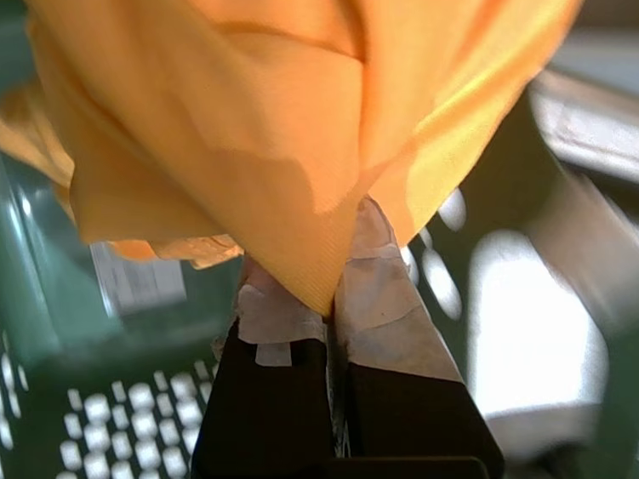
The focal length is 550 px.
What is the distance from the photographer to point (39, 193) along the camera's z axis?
0.459 meters

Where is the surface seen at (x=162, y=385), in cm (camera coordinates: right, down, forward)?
(-14.9, 13.7, 51.7)

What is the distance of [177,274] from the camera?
53.8cm

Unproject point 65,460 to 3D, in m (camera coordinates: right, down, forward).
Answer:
(-0.209, 0.182, 0.447)

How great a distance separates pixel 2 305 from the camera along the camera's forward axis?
461 millimetres

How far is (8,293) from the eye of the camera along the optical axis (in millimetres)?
467

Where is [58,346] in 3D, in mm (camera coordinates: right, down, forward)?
(-250, 102, 515)

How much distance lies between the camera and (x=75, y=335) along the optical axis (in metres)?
0.520

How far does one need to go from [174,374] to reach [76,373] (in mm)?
93

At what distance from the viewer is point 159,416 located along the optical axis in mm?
495

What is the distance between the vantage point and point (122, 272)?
51.5cm

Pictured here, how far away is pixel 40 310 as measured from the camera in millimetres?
498

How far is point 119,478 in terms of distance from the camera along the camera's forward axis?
44.5 cm
